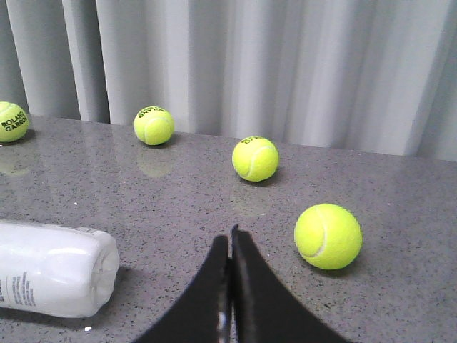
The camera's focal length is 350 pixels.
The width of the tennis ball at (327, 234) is 6.6 cm.
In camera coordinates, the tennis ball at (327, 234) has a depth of 34.5 cm.
